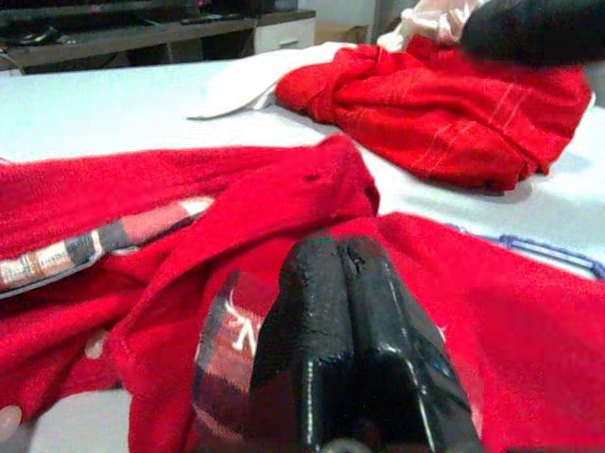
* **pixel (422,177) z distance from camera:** 315 mm
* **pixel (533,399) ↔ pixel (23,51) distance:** 1373 mm
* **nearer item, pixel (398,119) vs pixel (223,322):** Pixel (223,322)
